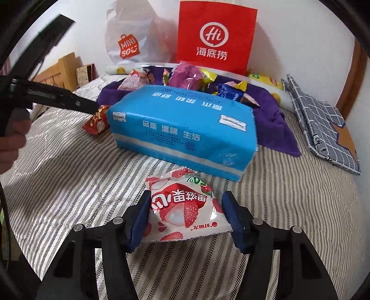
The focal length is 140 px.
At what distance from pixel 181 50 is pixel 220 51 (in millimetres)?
123

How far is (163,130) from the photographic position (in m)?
0.126

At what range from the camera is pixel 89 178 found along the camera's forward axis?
0.438 feet

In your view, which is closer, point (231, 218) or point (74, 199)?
point (231, 218)

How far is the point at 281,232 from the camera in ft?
0.208

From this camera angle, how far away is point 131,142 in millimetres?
154

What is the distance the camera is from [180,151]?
14.0 cm

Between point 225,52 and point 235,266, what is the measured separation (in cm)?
46.4

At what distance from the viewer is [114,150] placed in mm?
164

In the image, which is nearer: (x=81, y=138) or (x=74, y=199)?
(x=74, y=199)

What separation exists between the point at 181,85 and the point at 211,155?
0.186 m

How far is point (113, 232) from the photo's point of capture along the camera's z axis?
0.061 m

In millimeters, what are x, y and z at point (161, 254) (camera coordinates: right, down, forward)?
(-22, 79, 95)

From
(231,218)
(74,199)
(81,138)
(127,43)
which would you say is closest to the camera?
(231,218)

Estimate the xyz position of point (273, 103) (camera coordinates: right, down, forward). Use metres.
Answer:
(0.175, -0.109, 0.238)

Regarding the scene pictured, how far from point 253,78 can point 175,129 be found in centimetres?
38.5

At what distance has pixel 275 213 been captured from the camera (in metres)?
0.124
